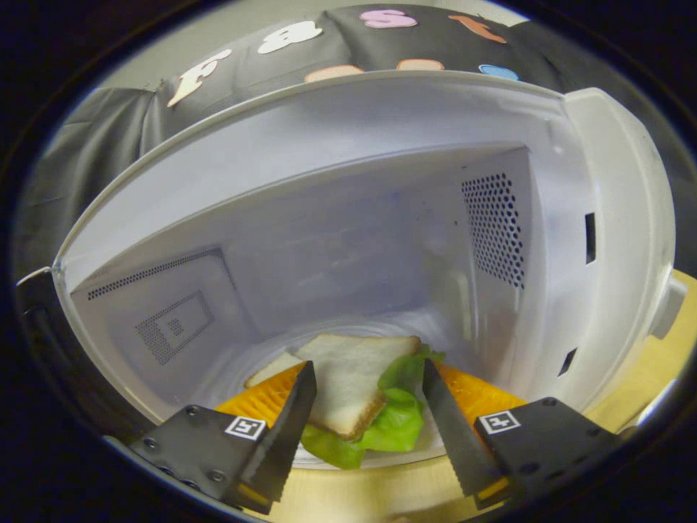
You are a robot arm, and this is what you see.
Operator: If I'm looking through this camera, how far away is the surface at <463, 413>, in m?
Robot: The surface at <463, 413> sits about 0.065m away.
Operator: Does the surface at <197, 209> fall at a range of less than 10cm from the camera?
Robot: Yes.
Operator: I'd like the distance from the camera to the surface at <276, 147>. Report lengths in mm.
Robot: 55mm.
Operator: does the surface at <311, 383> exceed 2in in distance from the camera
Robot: Yes.
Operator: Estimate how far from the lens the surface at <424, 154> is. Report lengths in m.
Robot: It's about 0.060m away.
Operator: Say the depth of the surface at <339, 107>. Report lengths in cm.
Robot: Looks like 5.1cm.
